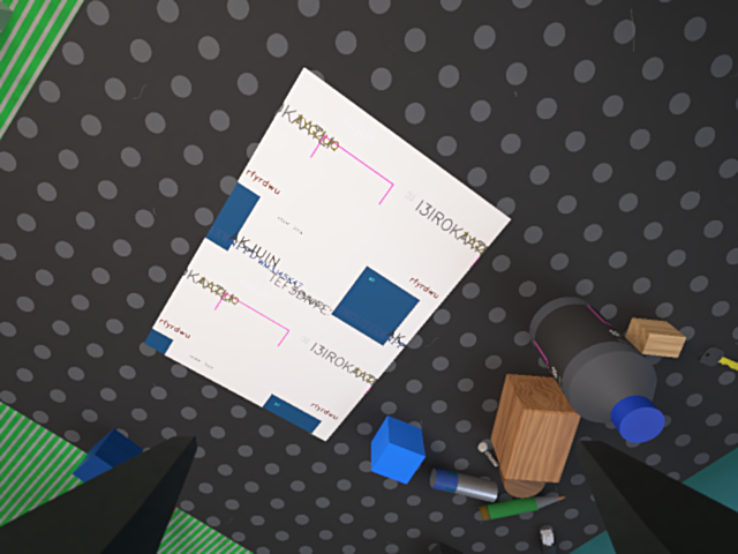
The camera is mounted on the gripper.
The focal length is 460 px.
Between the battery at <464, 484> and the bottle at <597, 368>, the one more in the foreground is the bottle.
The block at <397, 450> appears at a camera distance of 18 in.
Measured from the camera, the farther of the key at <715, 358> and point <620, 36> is the key at <715, 358>.
